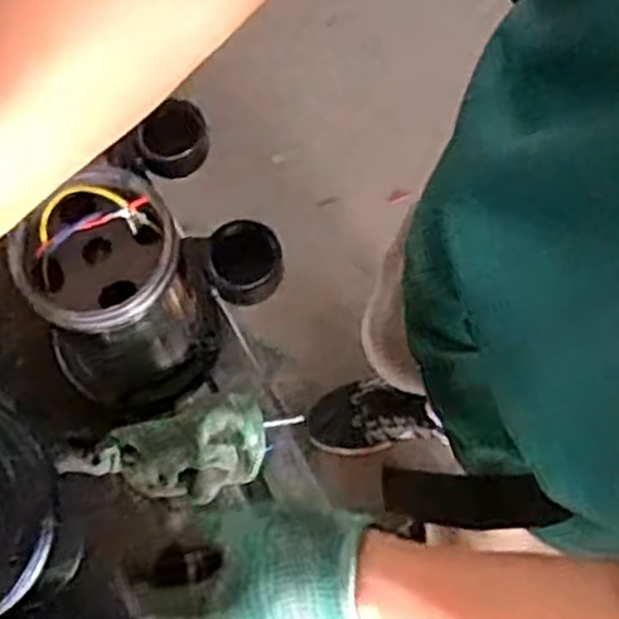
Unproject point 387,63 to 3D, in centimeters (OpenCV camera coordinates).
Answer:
(13.2, -42.4, 156.2)

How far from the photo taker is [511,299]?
42.2 cm

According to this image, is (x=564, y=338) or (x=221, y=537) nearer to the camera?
(x=564, y=338)

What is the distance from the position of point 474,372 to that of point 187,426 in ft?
0.630

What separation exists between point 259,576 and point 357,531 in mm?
55

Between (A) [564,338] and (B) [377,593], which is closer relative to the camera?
(A) [564,338]

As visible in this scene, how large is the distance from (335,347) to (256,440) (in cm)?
82.8

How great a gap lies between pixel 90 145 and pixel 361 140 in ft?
3.966

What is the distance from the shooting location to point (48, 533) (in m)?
0.446

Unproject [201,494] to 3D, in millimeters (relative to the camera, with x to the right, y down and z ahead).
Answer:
(-71, 119, 592)

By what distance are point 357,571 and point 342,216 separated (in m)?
1.129

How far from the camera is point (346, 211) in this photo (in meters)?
1.552

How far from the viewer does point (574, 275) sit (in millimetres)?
375

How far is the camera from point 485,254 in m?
0.443

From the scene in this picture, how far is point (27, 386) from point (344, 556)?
311mm

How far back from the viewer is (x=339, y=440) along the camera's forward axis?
4.536ft

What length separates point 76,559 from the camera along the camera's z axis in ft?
1.975

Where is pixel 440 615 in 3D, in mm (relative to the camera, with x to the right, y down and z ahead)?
(59, 140, 433)

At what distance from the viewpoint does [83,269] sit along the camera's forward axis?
495 mm

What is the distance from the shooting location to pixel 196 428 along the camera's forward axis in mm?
583
